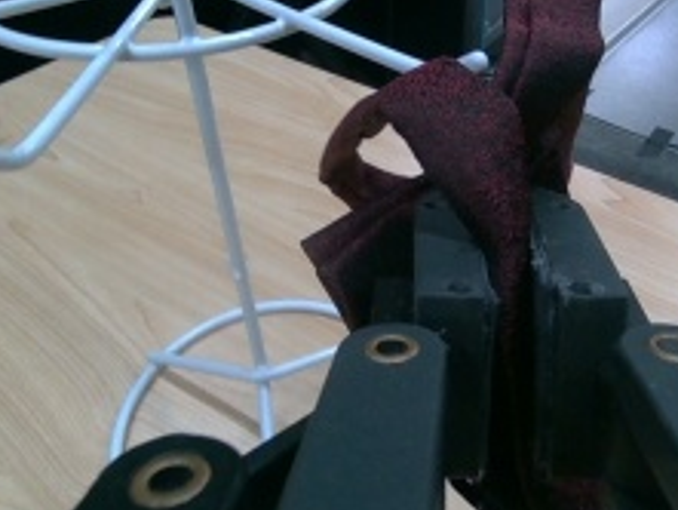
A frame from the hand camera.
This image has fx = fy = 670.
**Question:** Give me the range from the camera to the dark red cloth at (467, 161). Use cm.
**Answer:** 8.7

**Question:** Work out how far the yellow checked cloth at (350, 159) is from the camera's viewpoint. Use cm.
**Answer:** can't see any yellow checked cloth

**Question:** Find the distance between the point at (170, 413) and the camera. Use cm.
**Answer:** 32.1

